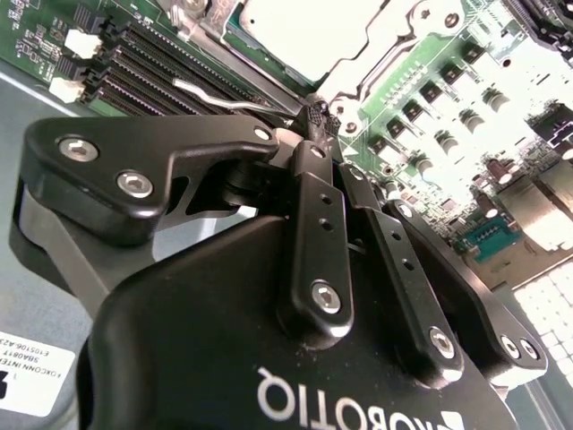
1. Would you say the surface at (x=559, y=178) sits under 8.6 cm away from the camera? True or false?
False
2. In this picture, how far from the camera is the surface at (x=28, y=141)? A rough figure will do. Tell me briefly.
Around 7 cm.
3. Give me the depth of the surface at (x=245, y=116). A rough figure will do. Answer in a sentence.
I'd say 12 cm.
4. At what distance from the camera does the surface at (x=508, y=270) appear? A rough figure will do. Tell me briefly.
About 19 cm from the camera.
